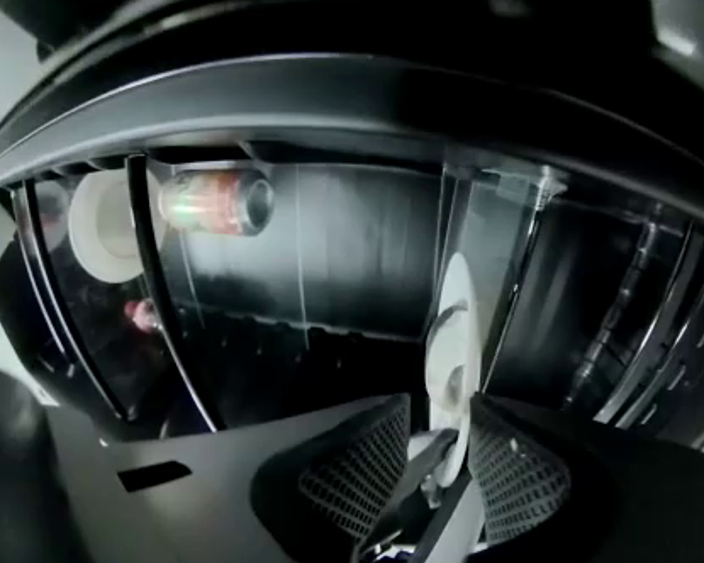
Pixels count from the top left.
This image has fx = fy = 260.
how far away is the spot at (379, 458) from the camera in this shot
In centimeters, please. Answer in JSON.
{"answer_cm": 9}

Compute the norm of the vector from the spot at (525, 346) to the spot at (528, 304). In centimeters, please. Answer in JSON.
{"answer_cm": 6}

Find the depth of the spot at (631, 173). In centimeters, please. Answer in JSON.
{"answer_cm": 3}

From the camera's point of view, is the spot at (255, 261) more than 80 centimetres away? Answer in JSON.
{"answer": false}

